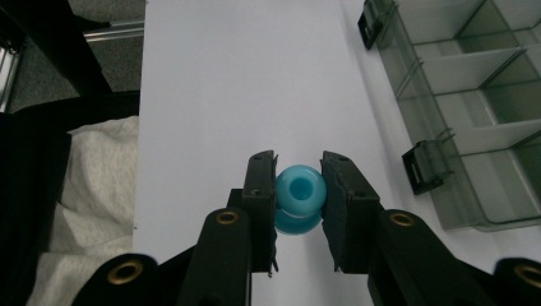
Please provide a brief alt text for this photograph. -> Gripper holding a blue spool-like object above a white table
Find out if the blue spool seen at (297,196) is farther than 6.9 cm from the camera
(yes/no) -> Yes
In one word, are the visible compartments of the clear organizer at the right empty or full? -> Empty
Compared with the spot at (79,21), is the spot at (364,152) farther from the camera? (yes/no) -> No
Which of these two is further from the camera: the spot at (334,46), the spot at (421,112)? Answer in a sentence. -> Ranking the spot at (334,46) and the spot at (421,112) by depth, the farther comes out as the spot at (334,46).
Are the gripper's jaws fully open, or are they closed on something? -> The gripper is closed around a blue object.
